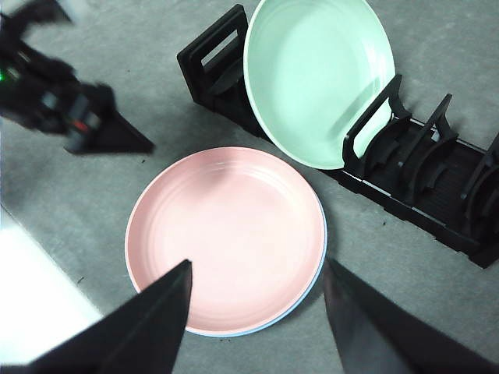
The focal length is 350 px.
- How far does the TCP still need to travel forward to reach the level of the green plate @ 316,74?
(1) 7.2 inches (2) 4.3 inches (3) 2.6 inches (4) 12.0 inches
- 4
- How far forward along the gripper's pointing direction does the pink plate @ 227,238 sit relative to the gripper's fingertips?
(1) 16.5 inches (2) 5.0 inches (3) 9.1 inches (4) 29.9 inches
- 3
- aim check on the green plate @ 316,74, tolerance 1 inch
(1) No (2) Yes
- 1
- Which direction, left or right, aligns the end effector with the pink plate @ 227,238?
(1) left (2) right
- 1
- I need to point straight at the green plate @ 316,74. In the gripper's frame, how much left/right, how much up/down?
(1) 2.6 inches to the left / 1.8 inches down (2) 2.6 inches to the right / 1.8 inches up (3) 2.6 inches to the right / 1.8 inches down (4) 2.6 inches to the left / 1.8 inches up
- 2
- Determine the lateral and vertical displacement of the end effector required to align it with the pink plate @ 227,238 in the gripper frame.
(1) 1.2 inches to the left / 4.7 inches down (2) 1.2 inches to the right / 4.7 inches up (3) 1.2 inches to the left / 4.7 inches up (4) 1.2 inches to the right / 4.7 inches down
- 1
